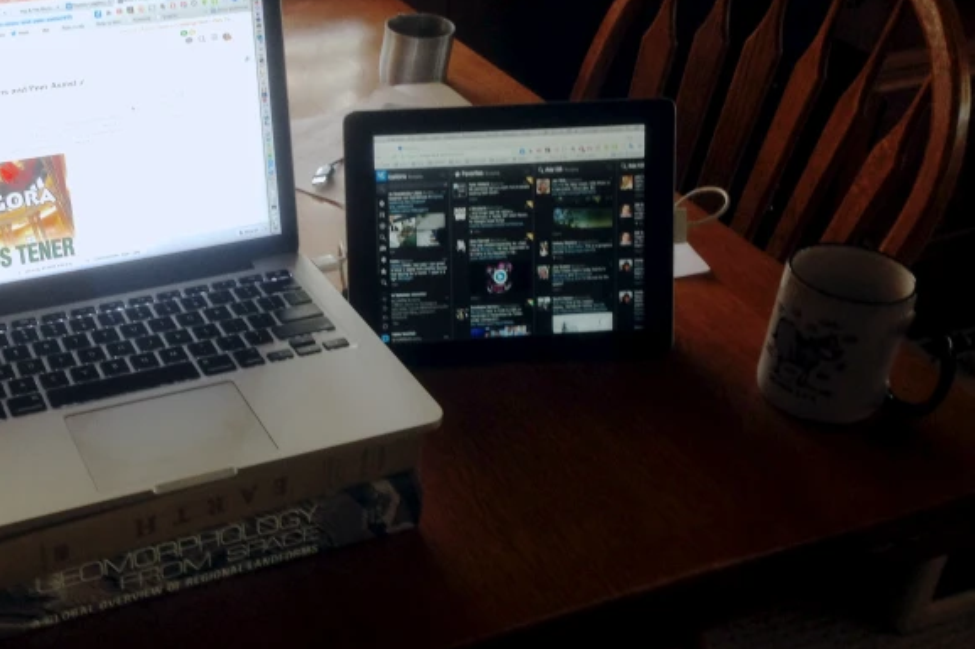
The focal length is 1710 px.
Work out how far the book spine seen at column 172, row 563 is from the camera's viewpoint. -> Depth: 98.3 cm.
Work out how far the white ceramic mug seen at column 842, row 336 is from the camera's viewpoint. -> Depth: 108.1 cm.
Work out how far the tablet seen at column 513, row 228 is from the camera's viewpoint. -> Depth: 115.8 cm.
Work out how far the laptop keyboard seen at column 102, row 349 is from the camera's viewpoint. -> Depth: 106.7 cm.
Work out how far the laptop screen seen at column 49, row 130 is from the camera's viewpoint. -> Depth: 108.6 cm.
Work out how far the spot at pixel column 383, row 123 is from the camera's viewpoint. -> Depth: 113.1 cm.
